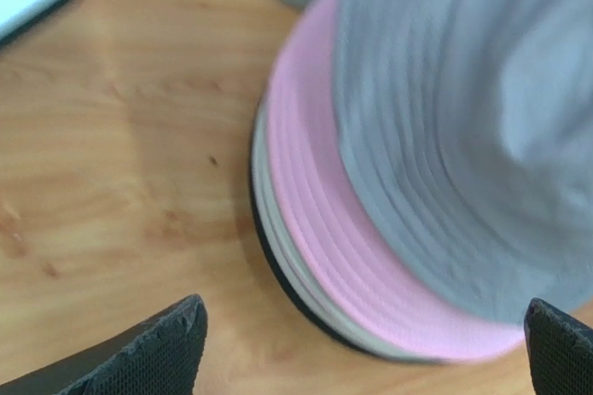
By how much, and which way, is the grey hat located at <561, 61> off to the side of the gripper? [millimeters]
Right: 78mm
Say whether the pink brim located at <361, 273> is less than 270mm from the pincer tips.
Yes
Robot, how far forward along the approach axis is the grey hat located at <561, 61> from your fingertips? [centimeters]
11.6cm
